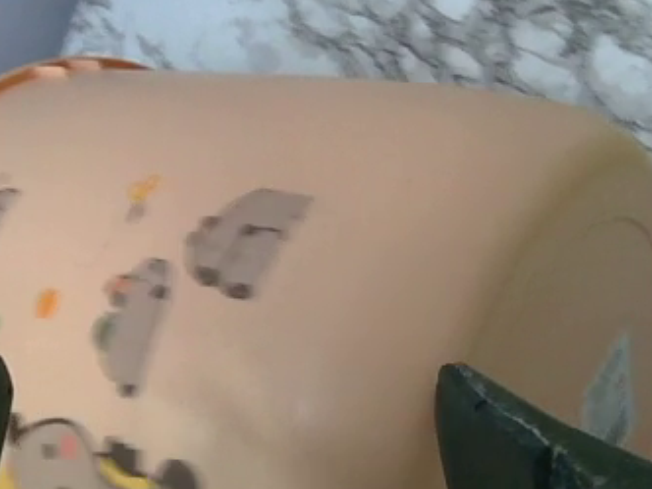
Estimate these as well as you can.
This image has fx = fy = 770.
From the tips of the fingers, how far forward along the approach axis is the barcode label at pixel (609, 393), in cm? 3 cm.
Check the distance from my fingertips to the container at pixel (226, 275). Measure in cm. 3 cm.
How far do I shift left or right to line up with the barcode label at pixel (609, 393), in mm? 109 mm to the right.
